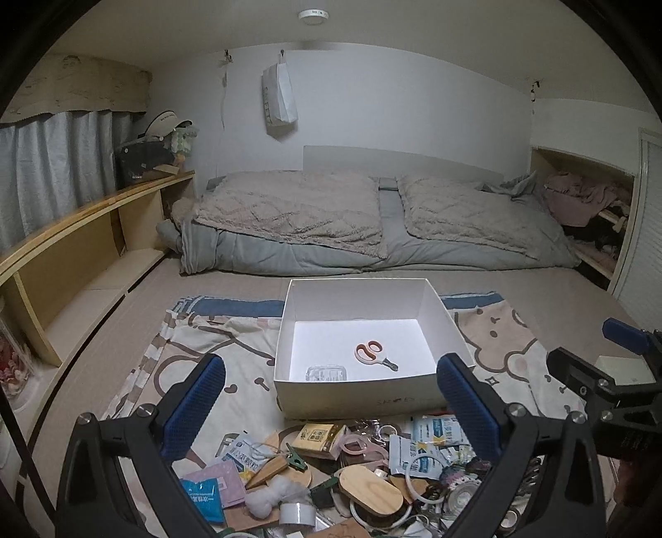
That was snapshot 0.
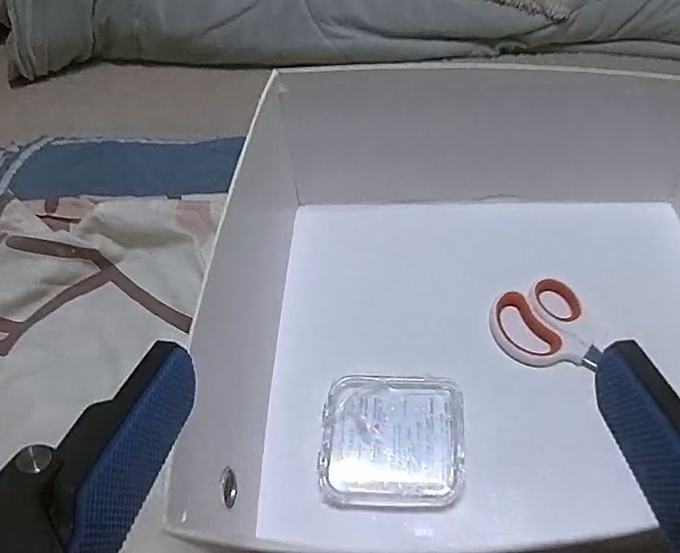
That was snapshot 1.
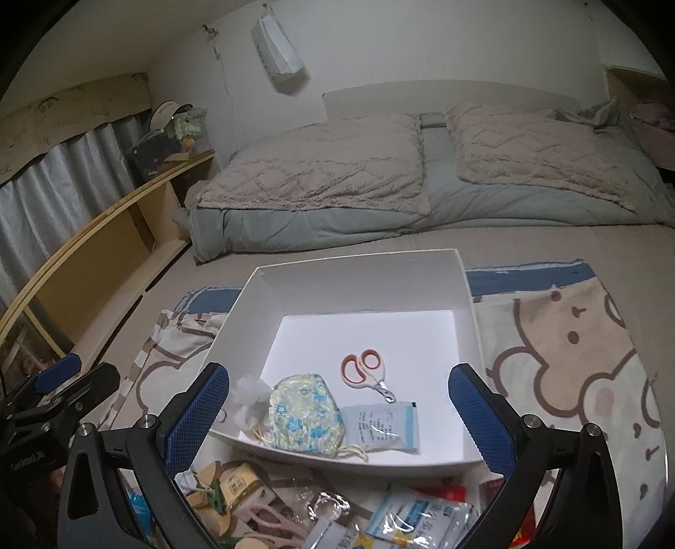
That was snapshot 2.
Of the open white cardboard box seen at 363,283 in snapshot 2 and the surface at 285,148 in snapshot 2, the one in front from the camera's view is the open white cardboard box seen at 363,283 in snapshot 2.
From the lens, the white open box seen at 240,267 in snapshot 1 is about 10.1 in away.
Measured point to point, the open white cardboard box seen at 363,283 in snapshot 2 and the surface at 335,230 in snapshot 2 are 12.6 in apart.
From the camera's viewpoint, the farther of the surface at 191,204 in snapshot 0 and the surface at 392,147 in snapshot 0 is the surface at 392,147 in snapshot 0.
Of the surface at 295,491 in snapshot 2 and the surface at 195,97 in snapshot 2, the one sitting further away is the surface at 195,97 in snapshot 2.
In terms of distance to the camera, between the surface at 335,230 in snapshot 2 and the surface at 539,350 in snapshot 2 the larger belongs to the surface at 335,230 in snapshot 2.
